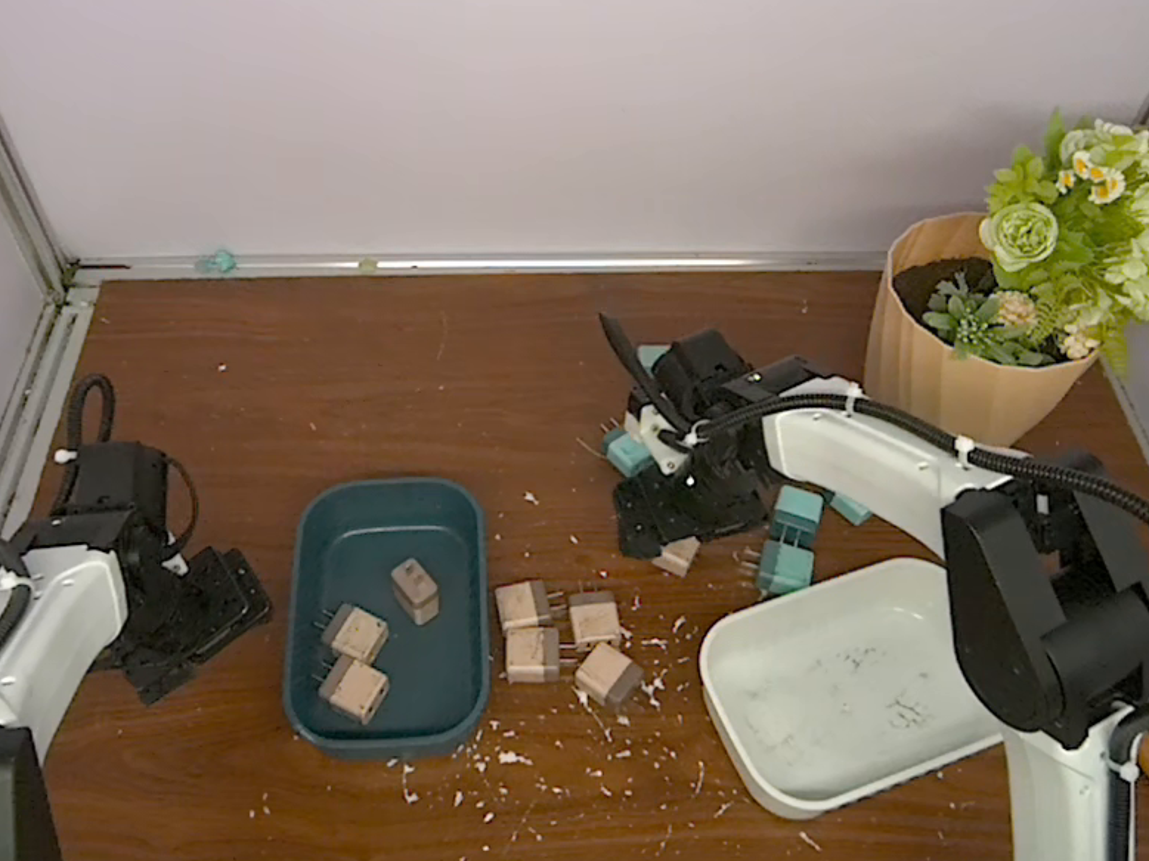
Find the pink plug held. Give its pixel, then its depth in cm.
(355, 629), 91.6 cm
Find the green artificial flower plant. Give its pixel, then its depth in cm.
(1081, 235), 87.1 cm
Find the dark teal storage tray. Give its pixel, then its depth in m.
(352, 536), 0.995 m
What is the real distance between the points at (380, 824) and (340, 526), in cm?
26.1
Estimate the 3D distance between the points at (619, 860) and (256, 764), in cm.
30.2
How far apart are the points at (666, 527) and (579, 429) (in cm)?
22.3
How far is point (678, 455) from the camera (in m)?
0.903
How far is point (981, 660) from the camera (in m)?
0.568
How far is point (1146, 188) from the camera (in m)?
0.844
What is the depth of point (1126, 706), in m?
0.572
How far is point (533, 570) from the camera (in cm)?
98.7
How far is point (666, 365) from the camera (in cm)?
85.0
